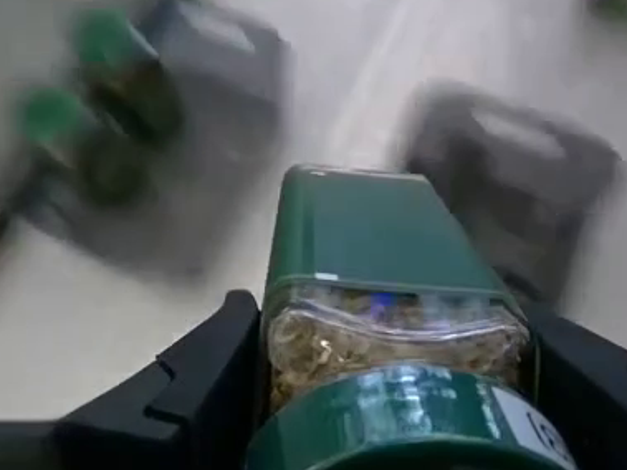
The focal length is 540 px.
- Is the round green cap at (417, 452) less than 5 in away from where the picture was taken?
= Yes
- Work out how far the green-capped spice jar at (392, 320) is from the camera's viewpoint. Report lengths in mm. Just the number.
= 76
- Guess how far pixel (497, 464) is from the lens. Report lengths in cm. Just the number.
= 5.6
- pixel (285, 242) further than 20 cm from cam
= No
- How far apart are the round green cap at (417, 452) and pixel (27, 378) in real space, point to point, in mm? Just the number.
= 408
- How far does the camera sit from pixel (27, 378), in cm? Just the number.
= 39.2
